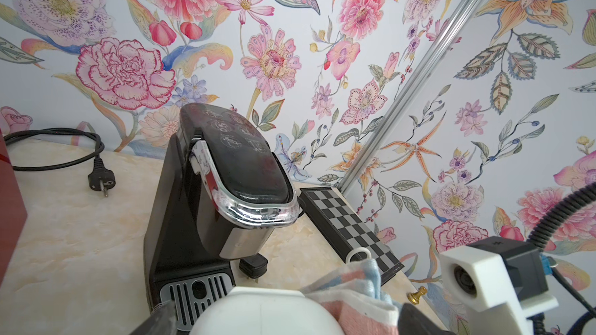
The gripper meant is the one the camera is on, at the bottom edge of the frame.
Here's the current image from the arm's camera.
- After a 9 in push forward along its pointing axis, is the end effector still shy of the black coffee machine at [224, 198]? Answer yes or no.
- No.
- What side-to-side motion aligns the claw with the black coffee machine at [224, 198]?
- Estimate: 52 mm left.
